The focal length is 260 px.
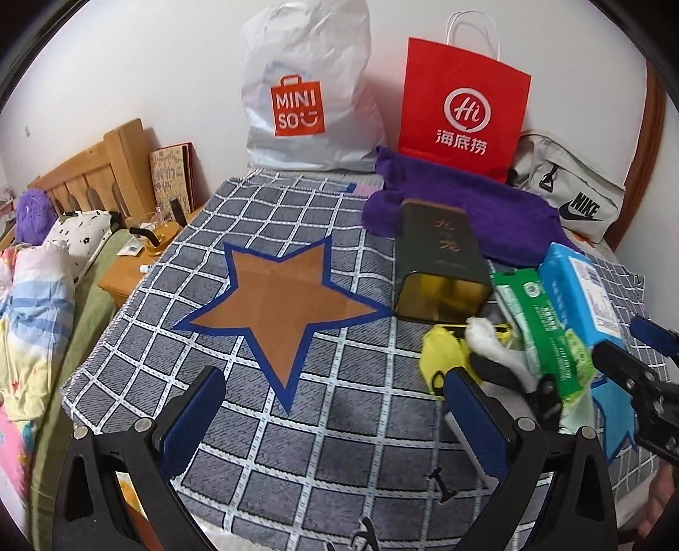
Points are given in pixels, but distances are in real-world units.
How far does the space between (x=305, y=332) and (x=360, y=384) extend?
65mm

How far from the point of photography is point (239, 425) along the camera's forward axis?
0.17 metres

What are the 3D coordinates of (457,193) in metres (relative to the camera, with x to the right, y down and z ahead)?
(0.215, -0.178, 0.399)

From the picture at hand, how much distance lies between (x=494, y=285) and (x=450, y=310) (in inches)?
1.82

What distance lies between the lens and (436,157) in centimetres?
40.8

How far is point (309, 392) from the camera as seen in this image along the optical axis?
186 mm

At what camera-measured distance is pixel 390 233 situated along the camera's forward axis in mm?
304

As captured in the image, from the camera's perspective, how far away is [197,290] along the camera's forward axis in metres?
0.24

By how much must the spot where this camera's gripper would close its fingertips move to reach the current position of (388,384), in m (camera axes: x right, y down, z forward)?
(0.041, 0.034, 0.060)

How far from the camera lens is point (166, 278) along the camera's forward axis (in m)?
0.24

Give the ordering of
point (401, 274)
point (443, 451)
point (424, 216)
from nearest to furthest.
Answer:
point (443, 451)
point (401, 274)
point (424, 216)

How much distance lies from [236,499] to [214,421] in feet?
0.20

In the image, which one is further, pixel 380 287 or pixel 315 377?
pixel 380 287

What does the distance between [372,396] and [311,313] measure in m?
0.09

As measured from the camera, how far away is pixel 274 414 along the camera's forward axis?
0.17 m

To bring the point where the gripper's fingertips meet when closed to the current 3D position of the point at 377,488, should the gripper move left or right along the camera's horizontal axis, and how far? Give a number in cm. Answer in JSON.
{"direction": "right", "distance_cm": 2.9}

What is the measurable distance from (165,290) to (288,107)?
31.2 centimetres

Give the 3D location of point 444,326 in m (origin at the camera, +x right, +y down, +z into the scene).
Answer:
(0.093, 0.027, 0.208)

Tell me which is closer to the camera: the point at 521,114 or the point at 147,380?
the point at 147,380

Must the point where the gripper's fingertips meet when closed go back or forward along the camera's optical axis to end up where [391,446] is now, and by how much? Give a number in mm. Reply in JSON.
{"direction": "forward", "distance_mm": 30}

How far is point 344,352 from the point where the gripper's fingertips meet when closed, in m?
0.08

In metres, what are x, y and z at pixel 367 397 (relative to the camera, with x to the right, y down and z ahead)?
(0.024, 0.076, 0.183)

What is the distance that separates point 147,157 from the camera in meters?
0.56

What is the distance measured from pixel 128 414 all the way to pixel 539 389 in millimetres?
316

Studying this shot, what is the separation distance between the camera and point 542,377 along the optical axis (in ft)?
0.44

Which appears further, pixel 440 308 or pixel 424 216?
pixel 424 216

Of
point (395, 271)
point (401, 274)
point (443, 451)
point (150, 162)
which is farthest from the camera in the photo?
point (150, 162)
